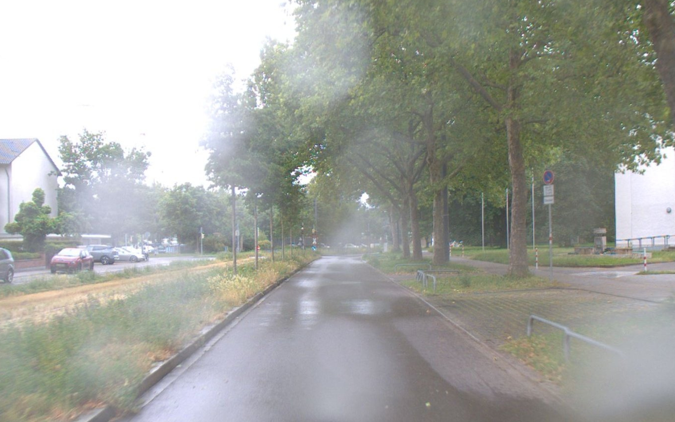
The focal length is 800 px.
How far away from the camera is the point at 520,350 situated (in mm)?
10604

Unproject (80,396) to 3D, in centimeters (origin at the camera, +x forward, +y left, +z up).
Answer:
(674, 218, -150)

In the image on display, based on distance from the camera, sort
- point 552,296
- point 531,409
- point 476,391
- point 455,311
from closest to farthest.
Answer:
1. point 531,409
2. point 476,391
3. point 455,311
4. point 552,296

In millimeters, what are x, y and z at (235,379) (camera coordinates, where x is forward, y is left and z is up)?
(8817, 1132, -1782)

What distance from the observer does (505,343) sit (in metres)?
11.7

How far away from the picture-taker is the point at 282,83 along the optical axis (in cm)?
3666

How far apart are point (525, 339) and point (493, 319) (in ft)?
11.3

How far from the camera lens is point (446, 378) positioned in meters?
9.12

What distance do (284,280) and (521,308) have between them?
49.2 feet

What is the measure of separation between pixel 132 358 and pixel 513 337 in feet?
20.4

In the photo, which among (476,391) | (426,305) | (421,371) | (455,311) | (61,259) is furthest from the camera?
(61,259)

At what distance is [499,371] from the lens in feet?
31.6

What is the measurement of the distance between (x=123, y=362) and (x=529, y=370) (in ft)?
15.9

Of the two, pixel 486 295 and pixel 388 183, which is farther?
pixel 388 183

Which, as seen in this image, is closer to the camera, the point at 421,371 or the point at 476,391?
the point at 476,391

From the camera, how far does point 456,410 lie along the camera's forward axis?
7.41 metres

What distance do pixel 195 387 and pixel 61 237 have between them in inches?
2582

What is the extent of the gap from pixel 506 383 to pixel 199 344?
4474mm

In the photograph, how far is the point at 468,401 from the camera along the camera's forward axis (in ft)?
25.7

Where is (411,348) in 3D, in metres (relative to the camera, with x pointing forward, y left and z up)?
(11.54, -1.08, -1.90)

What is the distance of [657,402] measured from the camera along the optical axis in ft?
23.4

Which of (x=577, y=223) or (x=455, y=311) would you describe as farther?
(x=577, y=223)

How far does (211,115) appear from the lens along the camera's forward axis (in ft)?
79.4
